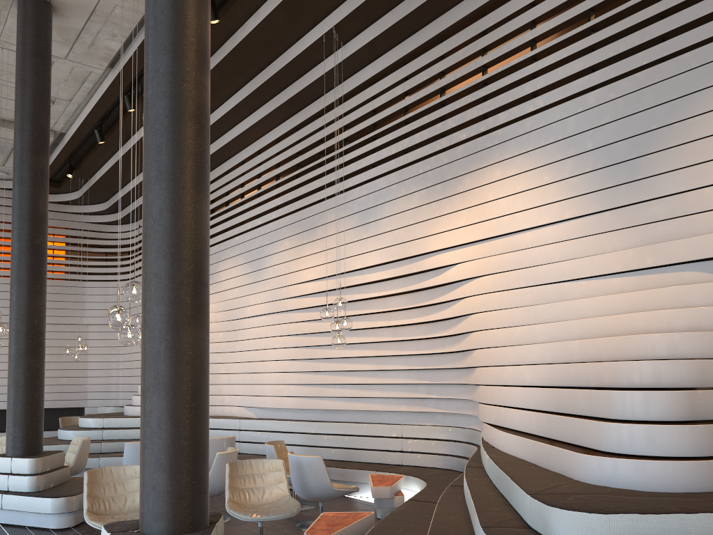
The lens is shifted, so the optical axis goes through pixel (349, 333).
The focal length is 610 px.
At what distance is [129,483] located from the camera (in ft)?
18.2

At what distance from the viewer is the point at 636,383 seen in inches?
152

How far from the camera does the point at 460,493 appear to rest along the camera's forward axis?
514 centimetres

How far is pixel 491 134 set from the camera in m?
6.05

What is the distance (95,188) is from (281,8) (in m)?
8.14

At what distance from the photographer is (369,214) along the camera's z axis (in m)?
7.53

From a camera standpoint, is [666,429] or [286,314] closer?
[666,429]

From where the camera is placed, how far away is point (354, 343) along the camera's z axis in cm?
814

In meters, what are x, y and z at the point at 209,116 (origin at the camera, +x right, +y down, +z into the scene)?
(-0.82, -1.27, 3.60)

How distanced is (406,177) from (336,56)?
1.94 meters

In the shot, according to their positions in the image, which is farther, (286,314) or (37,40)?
(286,314)

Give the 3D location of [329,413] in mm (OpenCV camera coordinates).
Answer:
(-281, 1136, 8781)

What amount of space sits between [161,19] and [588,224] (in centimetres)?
364

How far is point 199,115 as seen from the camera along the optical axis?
11.5ft

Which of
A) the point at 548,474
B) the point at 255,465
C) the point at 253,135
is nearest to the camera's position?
the point at 548,474

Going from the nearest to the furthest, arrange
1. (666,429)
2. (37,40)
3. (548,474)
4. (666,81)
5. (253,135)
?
(666,429)
(548,474)
(666,81)
(37,40)
(253,135)

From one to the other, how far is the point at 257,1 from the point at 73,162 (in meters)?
7.33

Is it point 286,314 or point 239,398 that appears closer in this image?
point 286,314

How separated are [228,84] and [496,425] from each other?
630 cm

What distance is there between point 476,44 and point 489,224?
1.92 meters

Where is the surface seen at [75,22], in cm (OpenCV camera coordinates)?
(-343, -390, 769)

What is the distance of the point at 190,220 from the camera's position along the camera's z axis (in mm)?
3413

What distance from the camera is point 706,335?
3904 millimetres
